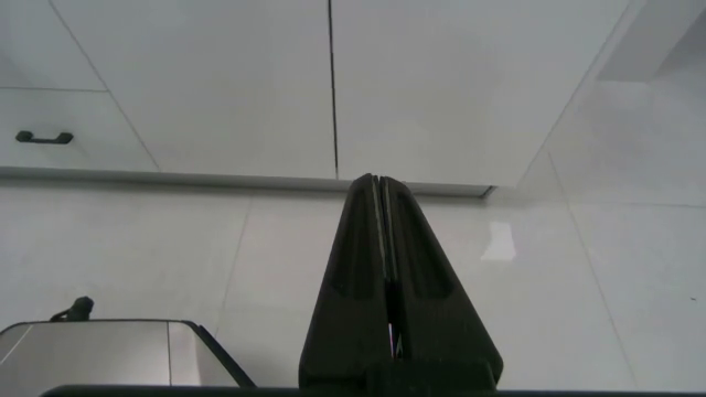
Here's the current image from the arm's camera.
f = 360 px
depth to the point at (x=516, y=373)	0.671 meters
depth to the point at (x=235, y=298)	0.735 meters
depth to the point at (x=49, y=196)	0.869 meters
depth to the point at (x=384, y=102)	0.633 meters
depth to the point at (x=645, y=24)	1.100 meters
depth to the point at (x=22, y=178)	0.899 meters
